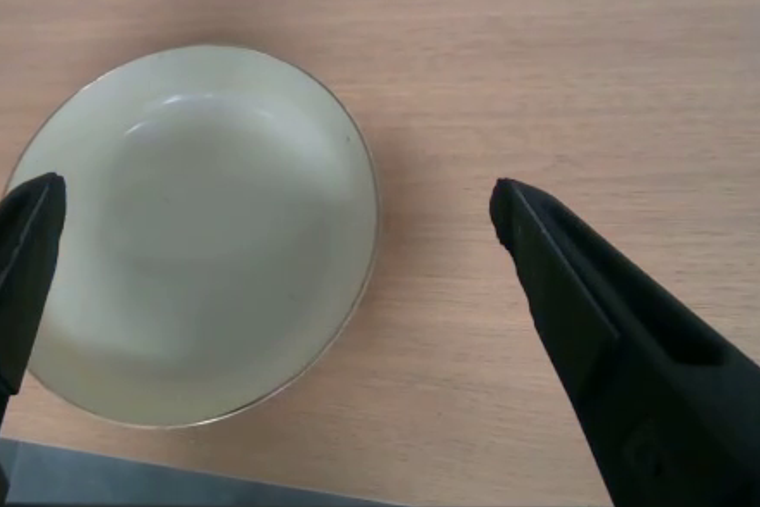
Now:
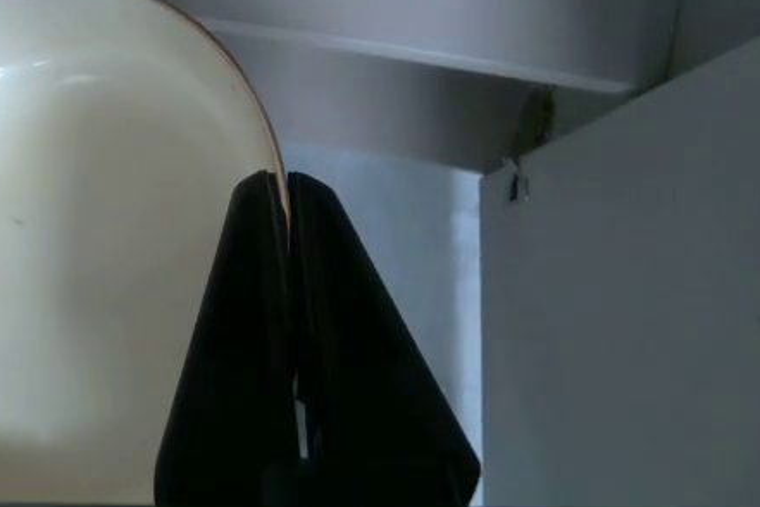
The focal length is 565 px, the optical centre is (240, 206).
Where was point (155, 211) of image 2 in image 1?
out of view
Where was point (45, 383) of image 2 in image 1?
out of view
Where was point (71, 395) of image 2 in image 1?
out of view
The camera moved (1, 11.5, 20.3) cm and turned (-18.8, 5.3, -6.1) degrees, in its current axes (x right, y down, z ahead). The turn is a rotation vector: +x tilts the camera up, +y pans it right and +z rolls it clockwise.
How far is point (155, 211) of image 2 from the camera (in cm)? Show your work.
Match in image 1: out of view, so can't triangulate
Estimated depth ~ 16.6 cm
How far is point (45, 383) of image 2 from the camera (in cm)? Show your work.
Match in image 1: out of view, so can't triangulate
Estimated depth ~ 16.8 cm
